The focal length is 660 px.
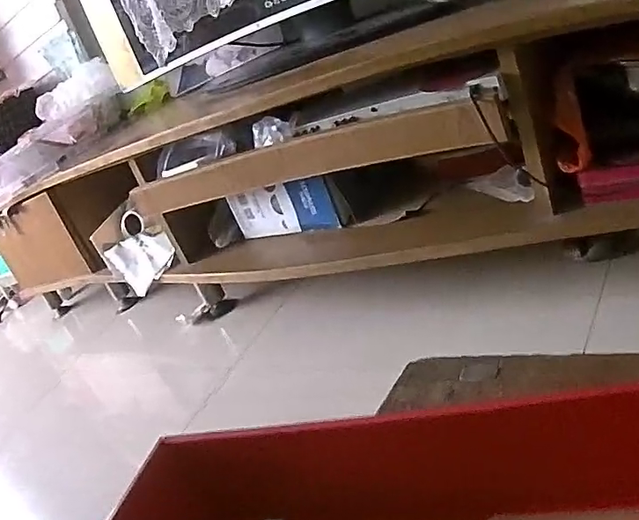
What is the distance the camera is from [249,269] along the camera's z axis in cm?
110.2

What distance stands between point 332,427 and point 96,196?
1337mm

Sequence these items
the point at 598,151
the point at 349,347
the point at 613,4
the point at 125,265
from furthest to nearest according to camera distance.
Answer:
the point at 125,265 → the point at 349,347 → the point at 598,151 → the point at 613,4

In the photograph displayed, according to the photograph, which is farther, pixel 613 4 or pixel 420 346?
pixel 420 346

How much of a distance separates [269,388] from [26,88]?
3.987 ft

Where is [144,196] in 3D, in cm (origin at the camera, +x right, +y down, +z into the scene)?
(-31.3, -11.8, 114.6)

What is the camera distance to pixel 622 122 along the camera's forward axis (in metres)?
0.734

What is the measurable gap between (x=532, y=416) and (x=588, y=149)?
567mm

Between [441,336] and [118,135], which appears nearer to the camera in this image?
[441,336]

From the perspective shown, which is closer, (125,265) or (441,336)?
(441,336)

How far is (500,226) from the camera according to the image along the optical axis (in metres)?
0.857

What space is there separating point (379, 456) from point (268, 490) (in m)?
0.074

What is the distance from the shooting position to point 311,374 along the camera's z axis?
38.18 inches

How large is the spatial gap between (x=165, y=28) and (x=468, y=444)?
1104mm

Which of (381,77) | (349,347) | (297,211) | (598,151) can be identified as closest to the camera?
(598,151)

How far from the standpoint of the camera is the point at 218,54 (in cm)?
137.3

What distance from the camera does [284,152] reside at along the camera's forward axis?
0.925 meters

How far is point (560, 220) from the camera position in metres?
0.797

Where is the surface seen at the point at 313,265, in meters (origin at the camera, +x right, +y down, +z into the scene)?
(-0.009, 0.008, 1.007)

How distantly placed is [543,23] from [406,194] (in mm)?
414

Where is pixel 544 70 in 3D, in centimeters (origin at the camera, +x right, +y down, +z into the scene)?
(26.3, -24.2, 75.6)

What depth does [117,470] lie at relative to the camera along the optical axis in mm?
1005

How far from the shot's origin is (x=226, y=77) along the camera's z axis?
4.184 feet
